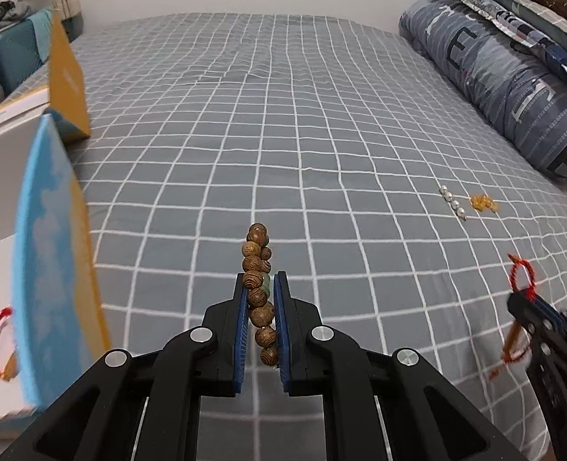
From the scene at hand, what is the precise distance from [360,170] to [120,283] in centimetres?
29.3

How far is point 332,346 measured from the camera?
0.070 meters

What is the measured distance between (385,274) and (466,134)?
1.518 feet

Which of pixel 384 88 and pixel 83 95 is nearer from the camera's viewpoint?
pixel 83 95

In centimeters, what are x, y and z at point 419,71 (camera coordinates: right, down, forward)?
(46.4, -51.3, 71.6)

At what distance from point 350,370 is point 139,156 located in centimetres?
33.8

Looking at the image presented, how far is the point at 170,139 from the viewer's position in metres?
0.335

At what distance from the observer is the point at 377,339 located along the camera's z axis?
19.4 centimetres

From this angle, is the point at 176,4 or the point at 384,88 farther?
the point at 176,4

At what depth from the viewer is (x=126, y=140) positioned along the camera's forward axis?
1.067 feet

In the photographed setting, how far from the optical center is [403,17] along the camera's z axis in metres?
0.801

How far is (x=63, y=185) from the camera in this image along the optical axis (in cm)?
17.0

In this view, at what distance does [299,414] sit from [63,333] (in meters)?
0.151

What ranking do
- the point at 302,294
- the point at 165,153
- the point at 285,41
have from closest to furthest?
1. the point at 302,294
2. the point at 165,153
3. the point at 285,41

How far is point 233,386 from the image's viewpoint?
6.4 cm

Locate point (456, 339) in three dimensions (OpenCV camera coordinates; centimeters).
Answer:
(15.5, 9.8, 19.5)

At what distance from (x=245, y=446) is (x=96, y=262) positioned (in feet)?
0.638

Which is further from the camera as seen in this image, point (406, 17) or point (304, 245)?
point (406, 17)

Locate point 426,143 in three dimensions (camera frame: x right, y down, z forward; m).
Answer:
(0.247, -0.144, 0.409)

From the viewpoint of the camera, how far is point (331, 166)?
12.81 inches

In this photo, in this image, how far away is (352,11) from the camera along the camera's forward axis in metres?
0.825

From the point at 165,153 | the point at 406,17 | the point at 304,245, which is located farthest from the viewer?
the point at 406,17

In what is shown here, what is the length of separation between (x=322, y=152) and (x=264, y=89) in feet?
0.760
